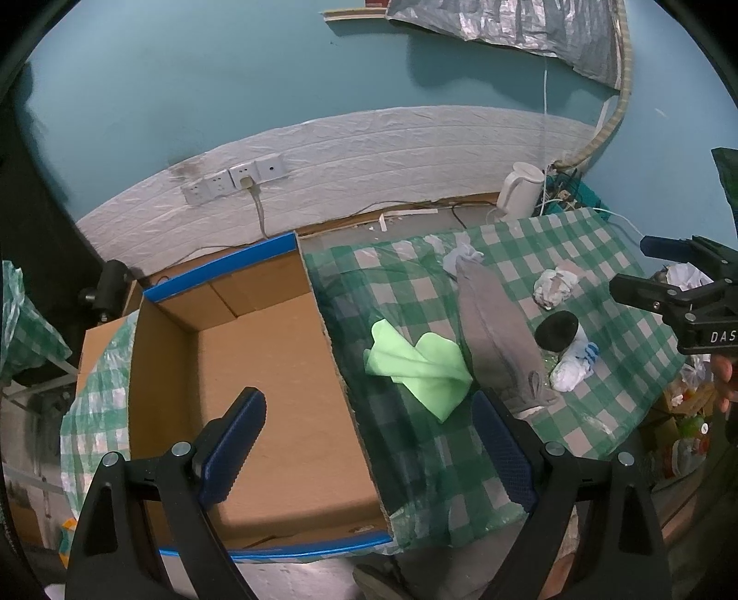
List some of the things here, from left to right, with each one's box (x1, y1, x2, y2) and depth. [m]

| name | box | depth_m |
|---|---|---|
| cardboard box | [78, 234, 389, 549] | 0.368 |
| white power socket | [181, 180, 214, 206] | 0.714 |
| white power socket | [203, 169, 236, 198] | 0.717 |
| white power socket | [228, 161, 259, 189] | 0.710 |
| white power socket | [255, 154, 287, 183] | 0.731 |
| light green cloth | [364, 319, 472, 423] | 0.291 |
| crumpled white plastic bag | [442, 242, 484, 289] | 0.351 |
| gray cloth | [457, 258, 560, 414] | 0.270 |
| white pitcher | [497, 162, 545, 220] | 0.786 |
| crumpled white plastic bag | [533, 267, 579, 310] | 0.342 |
| black round object | [534, 311, 579, 353] | 0.306 |

